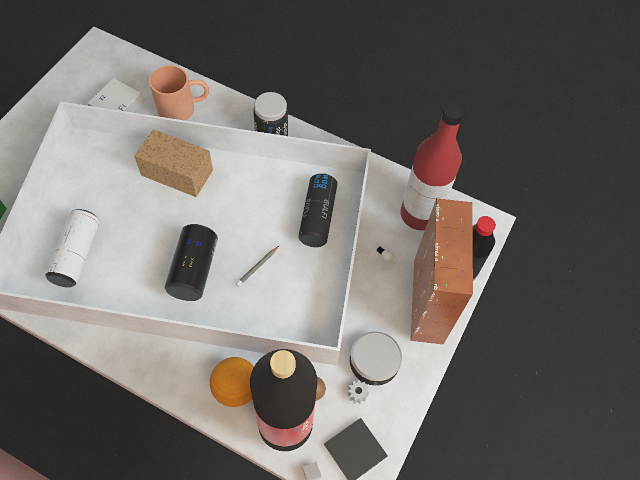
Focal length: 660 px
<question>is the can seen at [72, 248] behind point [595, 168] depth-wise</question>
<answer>No</answer>
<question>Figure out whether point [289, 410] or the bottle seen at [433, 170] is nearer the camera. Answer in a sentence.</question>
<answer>The closer one is point [289, 410].</answer>
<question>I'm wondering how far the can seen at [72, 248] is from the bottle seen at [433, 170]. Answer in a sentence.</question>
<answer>It comes to 62.8 centimeters.</answer>
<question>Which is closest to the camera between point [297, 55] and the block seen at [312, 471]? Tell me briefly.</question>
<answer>The block seen at [312, 471], I think.</answer>
